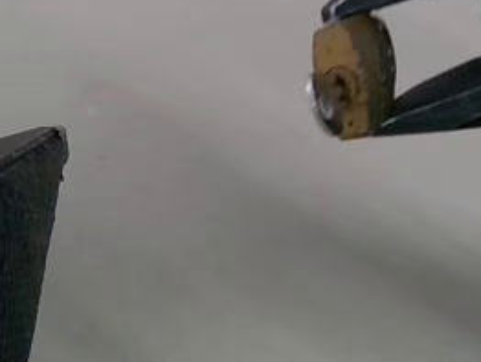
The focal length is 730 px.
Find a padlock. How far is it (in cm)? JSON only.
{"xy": [355, 74], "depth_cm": 16.6}
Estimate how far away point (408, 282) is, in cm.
29.0
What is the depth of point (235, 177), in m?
0.30
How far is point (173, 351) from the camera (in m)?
0.23
